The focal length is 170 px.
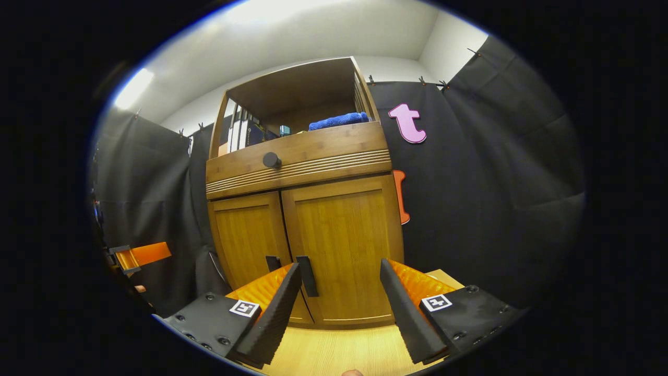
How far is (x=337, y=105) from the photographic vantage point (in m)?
0.846

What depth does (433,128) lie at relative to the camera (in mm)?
841

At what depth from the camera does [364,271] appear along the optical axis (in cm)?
37.8

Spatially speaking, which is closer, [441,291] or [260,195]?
[441,291]

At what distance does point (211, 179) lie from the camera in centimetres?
42.3

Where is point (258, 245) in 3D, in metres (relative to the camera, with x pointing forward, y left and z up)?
(0.410, 0.214, -0.168)

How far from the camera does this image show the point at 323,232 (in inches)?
15.54

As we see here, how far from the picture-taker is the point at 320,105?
862mm

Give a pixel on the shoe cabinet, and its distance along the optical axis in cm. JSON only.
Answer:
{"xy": [302, 220], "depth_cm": 40.2}

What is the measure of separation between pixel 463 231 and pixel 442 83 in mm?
1280

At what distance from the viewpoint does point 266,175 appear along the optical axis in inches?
16.36

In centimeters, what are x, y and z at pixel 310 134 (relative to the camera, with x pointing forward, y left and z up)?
(42.3, 6.8, 17.6)

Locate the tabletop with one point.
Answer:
(334, 350)

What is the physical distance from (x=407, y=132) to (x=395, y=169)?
26.9 centimetres

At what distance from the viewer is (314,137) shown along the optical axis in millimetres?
421

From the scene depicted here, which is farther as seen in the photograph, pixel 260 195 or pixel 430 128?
pixel 430 128

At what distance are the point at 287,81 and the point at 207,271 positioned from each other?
136.2 cm

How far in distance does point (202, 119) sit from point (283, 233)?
4.740 feet

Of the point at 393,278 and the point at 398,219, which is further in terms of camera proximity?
the point at 398,219
